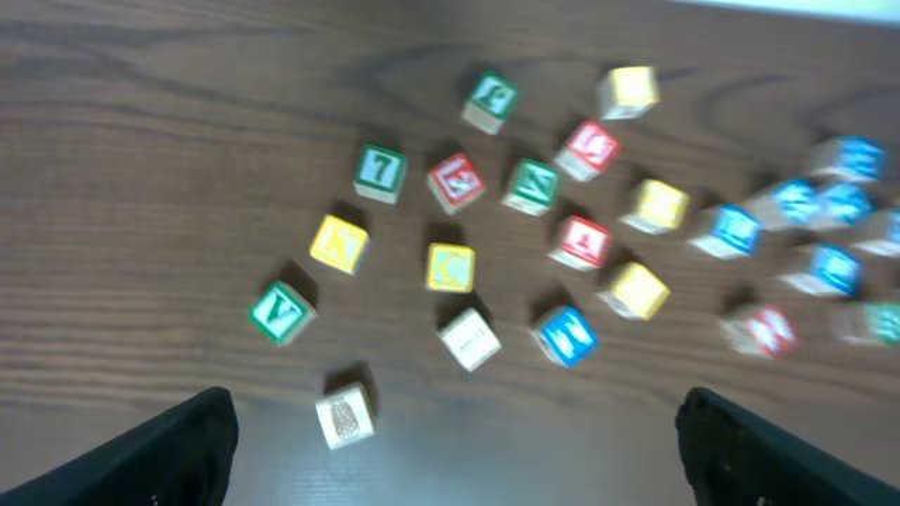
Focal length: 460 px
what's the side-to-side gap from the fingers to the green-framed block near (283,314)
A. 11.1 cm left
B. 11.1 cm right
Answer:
A. 11.1 cm left
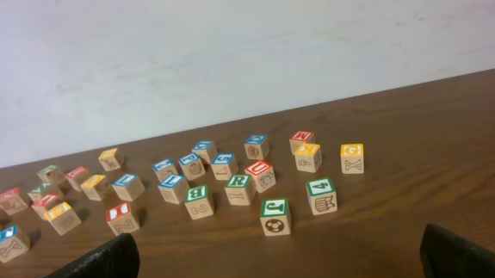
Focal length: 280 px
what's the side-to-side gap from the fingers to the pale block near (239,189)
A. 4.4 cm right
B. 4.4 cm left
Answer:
B. 4.4 cm left
